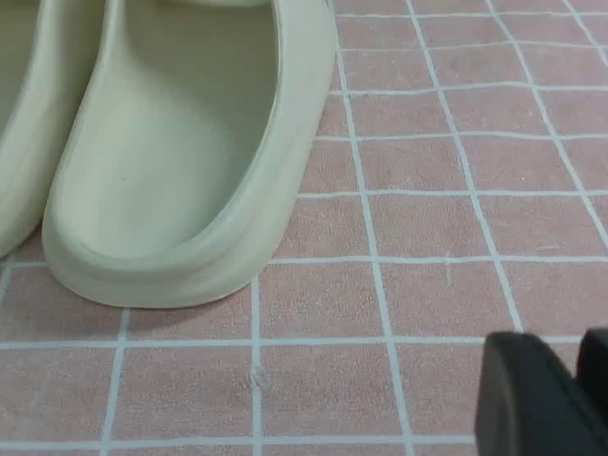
What distance is the cream slides near (177, 136) from the camera at in m?
0.330 metres

Which sits in front relative to the camera, the spot at (168, 329) or the spot at (57, 106)?
the spot at (168, 329)

does the camera sit more than 0.4 metres from the spot at (448, 368)
no

depth of the spot at (243, 393)
In m, please.
0.259 metres

For this image, determine the depth of the spot at (320, 181). In m, please.
0.338 metres

